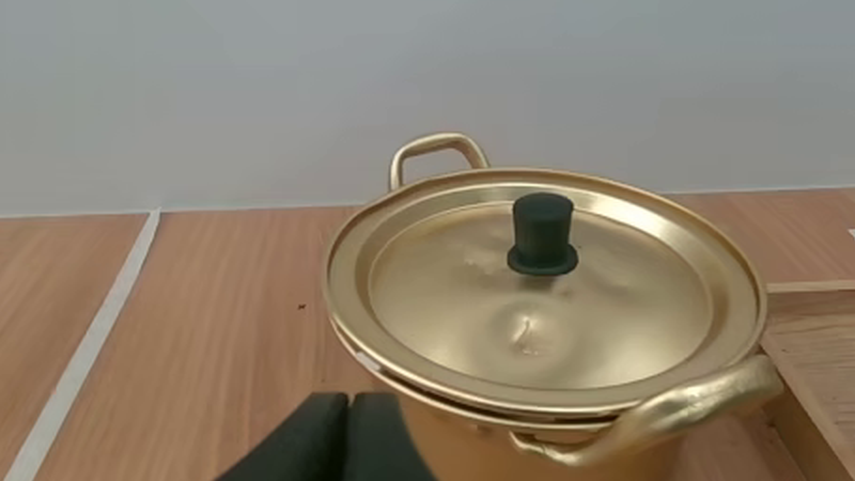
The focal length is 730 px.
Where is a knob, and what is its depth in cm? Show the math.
Position in the image: (540, 252)
Endpoints: (543, 194), (543, 275)
Size in pixels = 275 − 194 = 81 px
Actual size ≈ 3.1 cm
Distance from the camera = focal length × actual size / size in pixels = 730 × 3.1 / 81 = 27.9 cm
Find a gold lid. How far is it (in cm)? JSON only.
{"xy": [662, 305], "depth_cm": 27.2}
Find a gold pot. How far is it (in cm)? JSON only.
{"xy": [557, 320], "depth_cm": 26.0}
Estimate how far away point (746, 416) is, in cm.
32.1
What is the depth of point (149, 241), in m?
0.463
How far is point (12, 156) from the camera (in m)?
0.471
